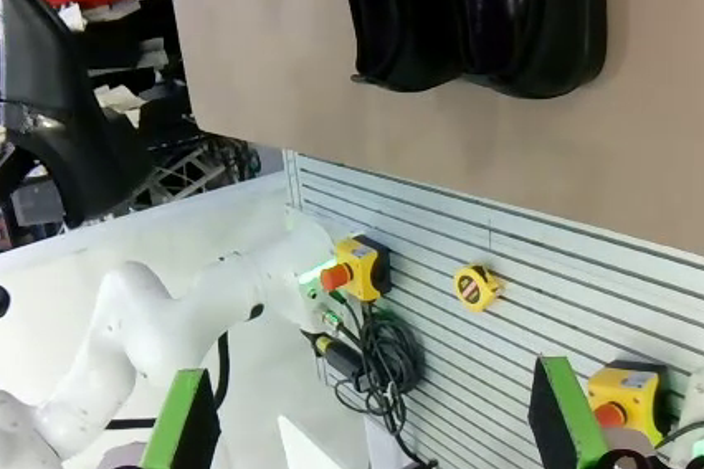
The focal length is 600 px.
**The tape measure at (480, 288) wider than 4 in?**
nope

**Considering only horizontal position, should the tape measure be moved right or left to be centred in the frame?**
left

